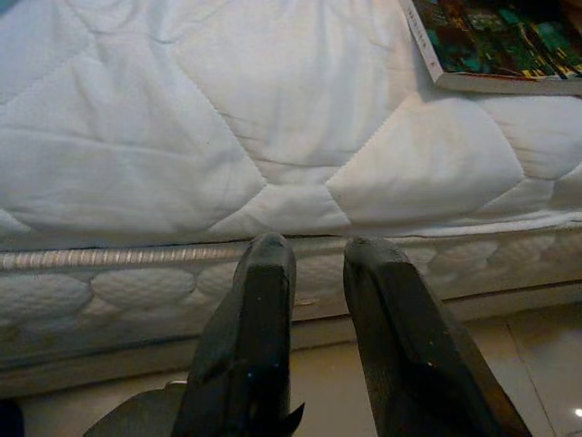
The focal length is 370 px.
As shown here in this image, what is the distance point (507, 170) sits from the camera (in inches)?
10.23

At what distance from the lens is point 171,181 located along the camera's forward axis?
0.197 metres

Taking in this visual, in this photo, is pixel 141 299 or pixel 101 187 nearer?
pixel 101 187

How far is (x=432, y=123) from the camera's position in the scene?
0.231 m

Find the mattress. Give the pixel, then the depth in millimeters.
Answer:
[273, 137], 207 millimeters

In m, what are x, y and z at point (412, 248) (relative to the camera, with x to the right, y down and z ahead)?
(0.103, 0.028, 0.304)

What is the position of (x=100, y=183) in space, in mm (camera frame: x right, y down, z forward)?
(-96, -16, 187)

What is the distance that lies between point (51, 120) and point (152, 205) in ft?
0.200

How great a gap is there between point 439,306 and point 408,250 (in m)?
0.251

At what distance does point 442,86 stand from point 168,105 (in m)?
0.167

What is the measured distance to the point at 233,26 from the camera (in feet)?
0.666

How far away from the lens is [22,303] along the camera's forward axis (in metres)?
0.234

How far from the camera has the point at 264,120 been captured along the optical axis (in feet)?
0.669

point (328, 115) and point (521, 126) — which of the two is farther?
point (521, 126)

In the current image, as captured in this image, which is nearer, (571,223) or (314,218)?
(314,218)

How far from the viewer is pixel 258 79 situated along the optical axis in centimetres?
20.3

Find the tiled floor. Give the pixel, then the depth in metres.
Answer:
(546, 346), 0.803 metres

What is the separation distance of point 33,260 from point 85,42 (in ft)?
0.408

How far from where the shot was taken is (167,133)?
0.190 metres
